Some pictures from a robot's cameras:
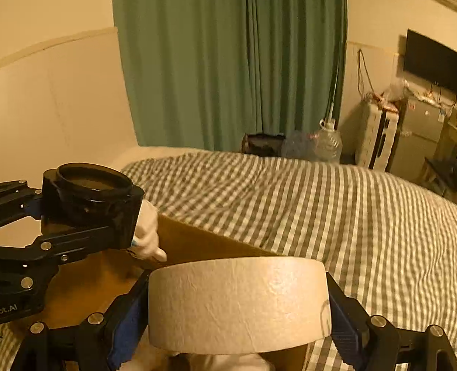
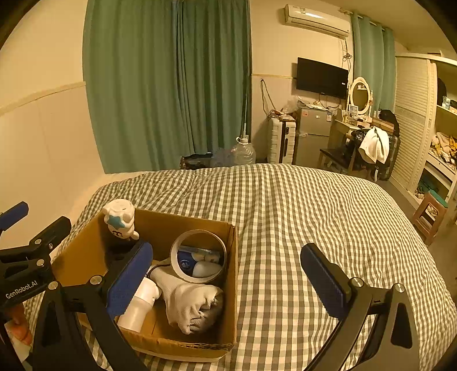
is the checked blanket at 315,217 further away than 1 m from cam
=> No
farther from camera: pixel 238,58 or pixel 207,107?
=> Pixel 207,107, I'd say.
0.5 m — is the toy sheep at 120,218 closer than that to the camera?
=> Yes
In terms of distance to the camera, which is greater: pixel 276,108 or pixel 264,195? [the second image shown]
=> Pixel 276,108.
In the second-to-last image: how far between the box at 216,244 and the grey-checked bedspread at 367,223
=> roughly 0.281 m
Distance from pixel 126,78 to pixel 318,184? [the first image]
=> Close to 0.870 m.
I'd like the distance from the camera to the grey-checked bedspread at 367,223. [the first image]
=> 0.336 m or so.
